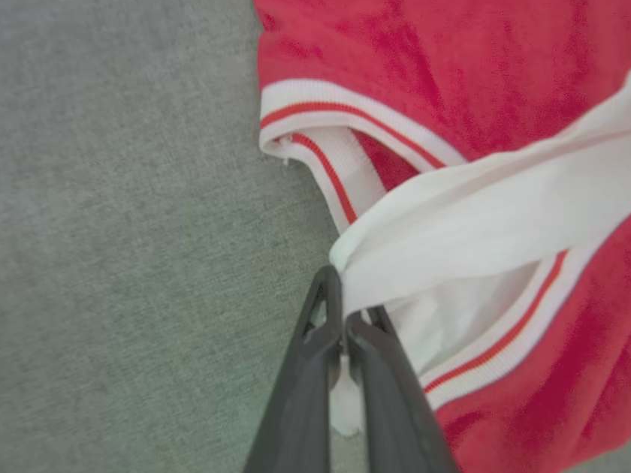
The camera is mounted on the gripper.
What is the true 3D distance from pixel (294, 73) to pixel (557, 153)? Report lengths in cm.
I get 9.4 cm.
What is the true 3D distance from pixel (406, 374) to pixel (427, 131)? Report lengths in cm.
I get 8.6 cm.
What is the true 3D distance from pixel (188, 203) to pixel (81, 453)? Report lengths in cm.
I get 9.2 cm.
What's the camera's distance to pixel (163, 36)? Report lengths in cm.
Its depth is about 14.0 cm.
